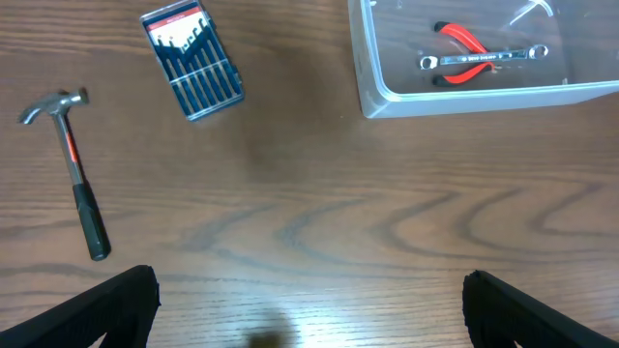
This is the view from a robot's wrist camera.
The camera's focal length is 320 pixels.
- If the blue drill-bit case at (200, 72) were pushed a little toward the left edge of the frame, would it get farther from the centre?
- Yes.
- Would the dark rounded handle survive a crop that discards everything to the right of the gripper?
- Yes.
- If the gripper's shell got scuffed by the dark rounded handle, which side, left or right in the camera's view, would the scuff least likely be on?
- Right.
